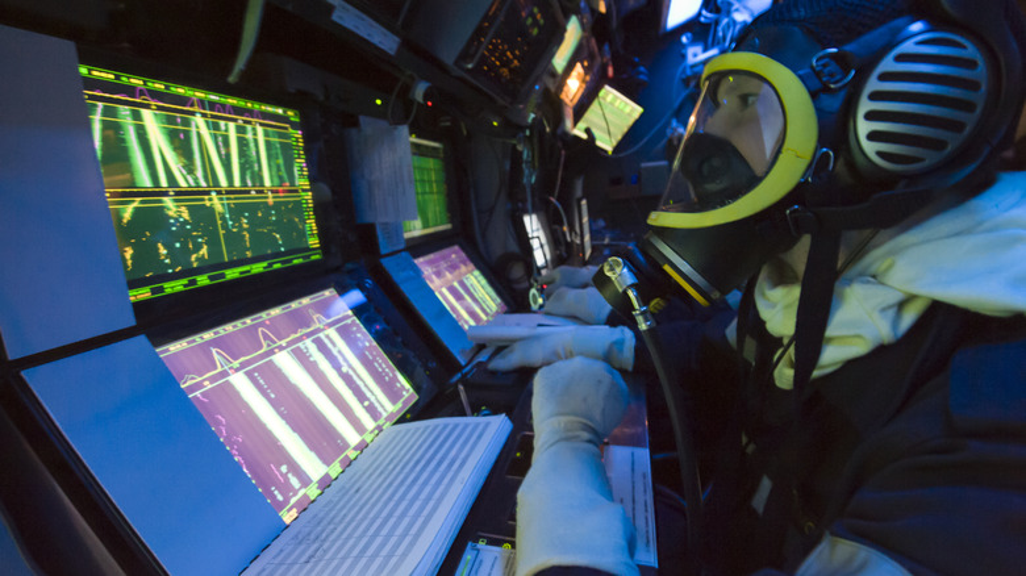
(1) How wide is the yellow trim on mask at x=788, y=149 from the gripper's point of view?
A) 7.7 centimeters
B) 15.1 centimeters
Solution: B
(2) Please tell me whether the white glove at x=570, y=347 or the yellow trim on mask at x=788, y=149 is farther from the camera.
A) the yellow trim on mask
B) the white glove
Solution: B
